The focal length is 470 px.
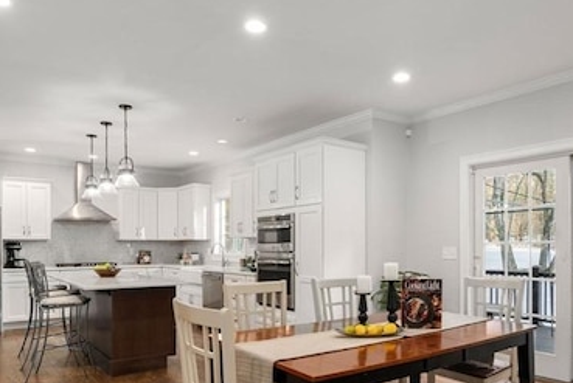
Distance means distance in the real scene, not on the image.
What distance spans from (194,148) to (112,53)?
10.4 ft

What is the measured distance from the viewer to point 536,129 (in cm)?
413

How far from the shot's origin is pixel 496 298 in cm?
460

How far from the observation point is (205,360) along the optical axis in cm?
176

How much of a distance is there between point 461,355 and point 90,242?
708cm

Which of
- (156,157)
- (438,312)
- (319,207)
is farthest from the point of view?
(156,157)

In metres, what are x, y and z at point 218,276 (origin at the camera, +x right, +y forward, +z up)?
(-0.96, 6.69, -1.23)

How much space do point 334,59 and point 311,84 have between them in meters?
0.57

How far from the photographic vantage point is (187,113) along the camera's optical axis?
17.1ft

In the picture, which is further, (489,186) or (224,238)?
(224,238)

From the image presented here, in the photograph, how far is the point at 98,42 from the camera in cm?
350

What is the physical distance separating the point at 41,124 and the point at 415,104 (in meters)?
4.15

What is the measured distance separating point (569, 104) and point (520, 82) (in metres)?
0.44

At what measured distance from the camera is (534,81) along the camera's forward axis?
410 centimetres

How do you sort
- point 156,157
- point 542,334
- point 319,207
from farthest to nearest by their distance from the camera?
point 156,157 → point 319,207 → point 542,334

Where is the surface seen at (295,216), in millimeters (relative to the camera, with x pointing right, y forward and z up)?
(109, 5183, -286)

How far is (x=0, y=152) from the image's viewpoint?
7.22 m

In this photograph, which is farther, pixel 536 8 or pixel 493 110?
pixel 493 110

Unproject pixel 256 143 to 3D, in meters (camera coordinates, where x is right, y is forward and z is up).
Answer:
(-0.39, 6.55, 0.62)

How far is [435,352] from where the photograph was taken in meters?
2.07

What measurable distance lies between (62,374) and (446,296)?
3806mm

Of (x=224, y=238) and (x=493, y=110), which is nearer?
(x=493, y=110)

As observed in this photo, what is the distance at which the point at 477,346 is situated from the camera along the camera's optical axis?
2270 millimetres
